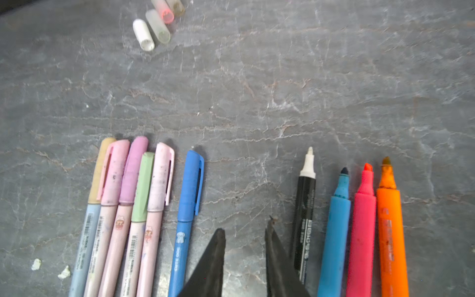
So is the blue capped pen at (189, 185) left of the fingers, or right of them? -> Left
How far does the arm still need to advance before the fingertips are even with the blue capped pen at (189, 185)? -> About 56 mm
